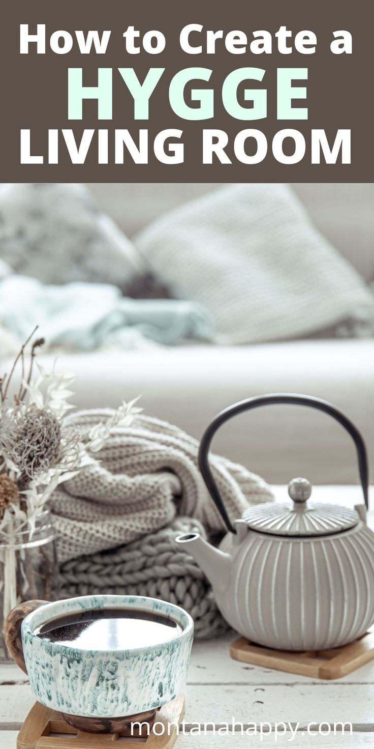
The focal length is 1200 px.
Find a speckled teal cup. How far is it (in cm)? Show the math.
Position in the image: (106, 667)
Edge pixels: (25, 664), (188, 661)
Apparent size = √((188 - 25)² + (664 - 661)²) = 163 px
Physical size ≈ 10.6 cm
Depth = focal length · physical size / apparent size = 1200 · 10.6 / 163 = 78.0 cm
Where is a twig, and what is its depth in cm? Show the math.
Position in the image: (31, 363)
Edge pixels: (22, 400), (36, 328)
Apparent size = √((36 - 22)² + (400 - 328)²) = 73 px
Physical size ≈ 5.7 cm
Depth = focal length · physical size / apparent size = 1200 · 5.7 / 73 = 93.7 cm
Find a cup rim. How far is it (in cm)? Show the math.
Position in the image: (105, 604)
Edge pixels: (23, 620), (191, 617)
Apparent size = √((191 - 23)² + (620 - 617)²) = 168 px
Physical size ≈ 11.7 cm
Depth = focal length · physical size / apparent size = 1200 · 11.7 / 168 = 83.6 cm
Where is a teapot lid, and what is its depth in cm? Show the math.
Position in the image: (299, 515)
Edge pixels: (242, 515), (359, 517)
Apparent size = √((359 - 242)² + (517 - 515)²) = 117 px
Physical size ≈ 9.3 cm
Depth = focal length · physical size / apparent size = 1200 · 9.3 / 117 = 95.4 cm
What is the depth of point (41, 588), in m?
0.96
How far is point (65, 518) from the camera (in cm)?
101.6
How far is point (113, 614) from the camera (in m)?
0.84
